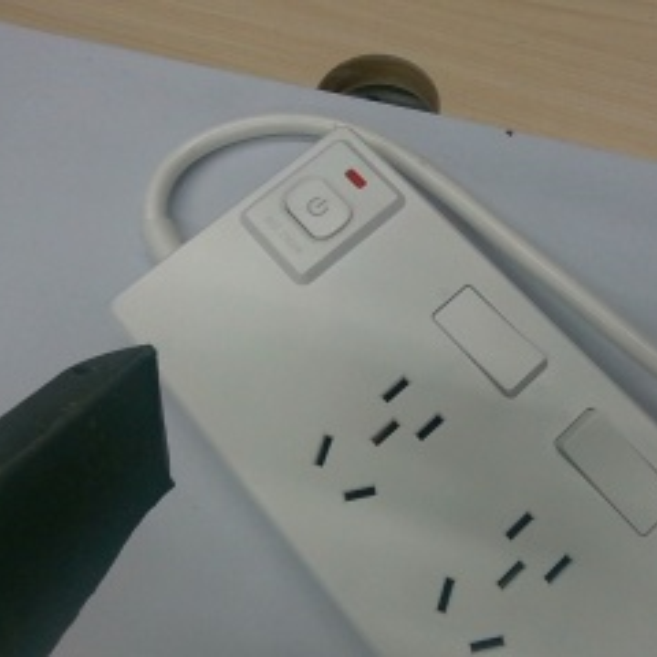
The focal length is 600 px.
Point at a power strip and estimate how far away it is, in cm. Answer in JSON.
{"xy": [507, 526], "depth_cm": 13.9}
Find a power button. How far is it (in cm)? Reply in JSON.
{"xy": [318, 209], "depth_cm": 16.3}
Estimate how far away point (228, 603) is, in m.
0.16
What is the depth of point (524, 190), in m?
0.19
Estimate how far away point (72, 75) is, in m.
0.21
